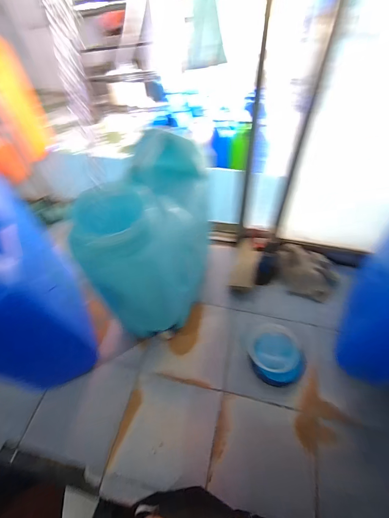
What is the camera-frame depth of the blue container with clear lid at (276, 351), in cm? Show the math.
Opposite edges: (276, 325), (276, 387)
Physical size across the line of sight ≈ 14.6 cm
Size in pixels = 387 - 325 = 62 px
Focal length ≈ 270 px
Depth = focal length × physical size / size in pixels = 270 × 14.6 / 62 = 63.6 cm
